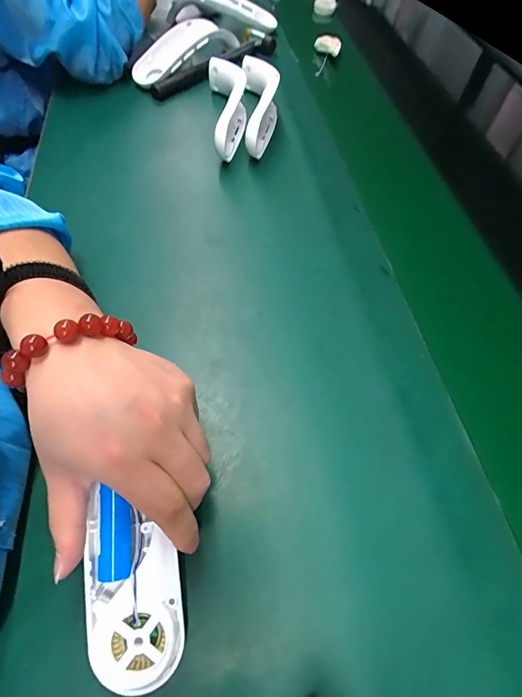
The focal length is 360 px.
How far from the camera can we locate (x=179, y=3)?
64.2cm

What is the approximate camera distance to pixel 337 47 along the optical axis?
594 millimetres

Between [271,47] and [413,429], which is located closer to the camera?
[413,429]

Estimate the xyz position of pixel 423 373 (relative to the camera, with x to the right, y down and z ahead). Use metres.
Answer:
(0.142, 0.022, 0.314)

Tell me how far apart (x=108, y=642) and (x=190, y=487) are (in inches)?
3.54

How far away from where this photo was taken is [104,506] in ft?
0.704

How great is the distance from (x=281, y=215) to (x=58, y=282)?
0.884 feet

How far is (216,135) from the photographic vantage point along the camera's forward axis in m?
0.422

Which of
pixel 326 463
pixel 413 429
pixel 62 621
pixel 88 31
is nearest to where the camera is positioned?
pixel 62 621

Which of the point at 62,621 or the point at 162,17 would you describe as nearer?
the point at 62,621

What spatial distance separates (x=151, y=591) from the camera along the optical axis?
202 mm

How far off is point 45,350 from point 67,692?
0.195 m

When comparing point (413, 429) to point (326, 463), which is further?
point (326, 463)

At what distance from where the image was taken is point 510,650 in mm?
218

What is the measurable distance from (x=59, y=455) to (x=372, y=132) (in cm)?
73.7

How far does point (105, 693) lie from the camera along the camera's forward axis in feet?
0.678

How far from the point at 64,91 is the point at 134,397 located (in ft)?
1.837

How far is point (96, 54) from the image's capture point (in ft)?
1.591

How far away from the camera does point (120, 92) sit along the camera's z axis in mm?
522

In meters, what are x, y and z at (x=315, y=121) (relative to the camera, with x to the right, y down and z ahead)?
(0.078, -0.326, 0.516)

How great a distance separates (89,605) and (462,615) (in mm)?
230

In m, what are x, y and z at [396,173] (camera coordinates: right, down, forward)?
(0.266, -0.344, 0.705)

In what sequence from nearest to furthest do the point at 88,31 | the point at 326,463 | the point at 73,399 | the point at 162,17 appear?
the point at 73,399 → the point at 326,463 → the point at 88,31 → the point at 162,17
